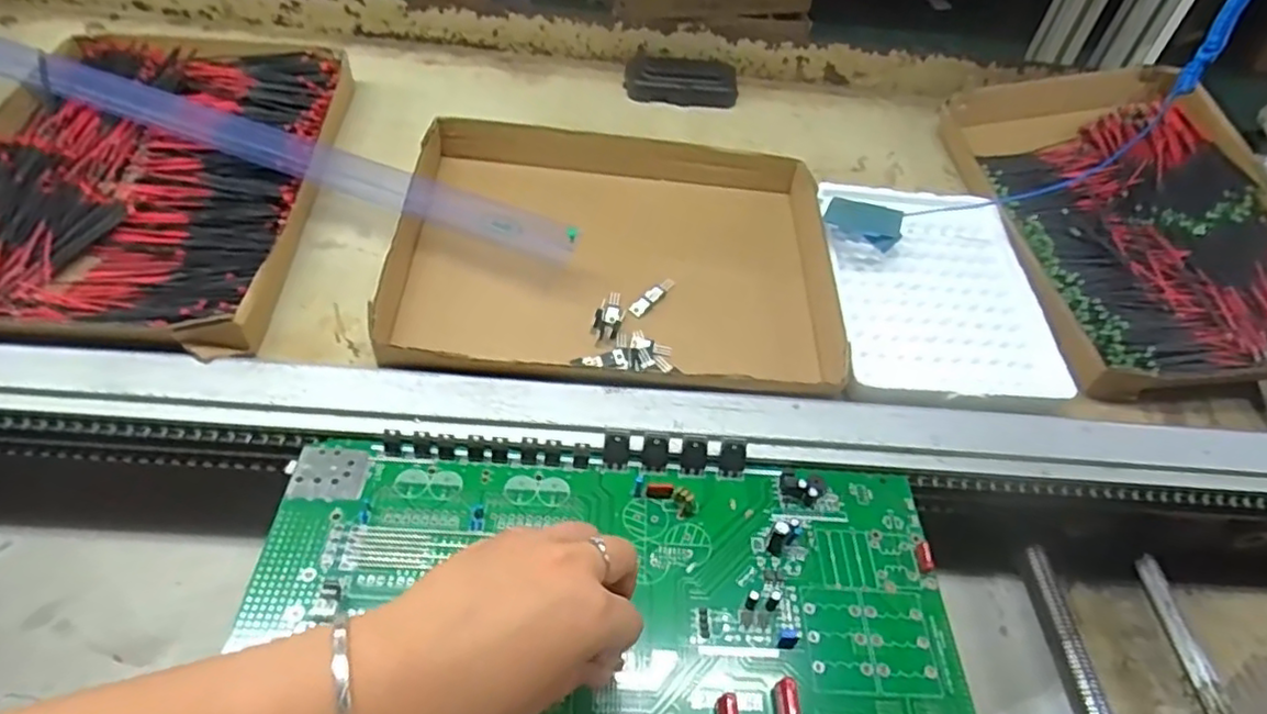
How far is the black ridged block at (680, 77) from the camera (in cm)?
66.5
